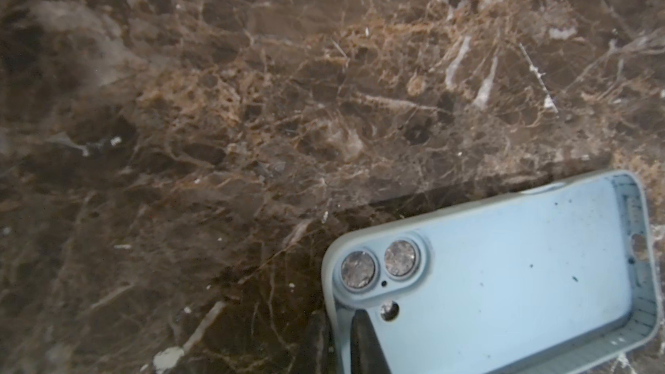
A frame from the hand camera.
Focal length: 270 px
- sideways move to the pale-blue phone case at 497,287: right 6.9 centimetres
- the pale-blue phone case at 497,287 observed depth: 11.4 centimetres
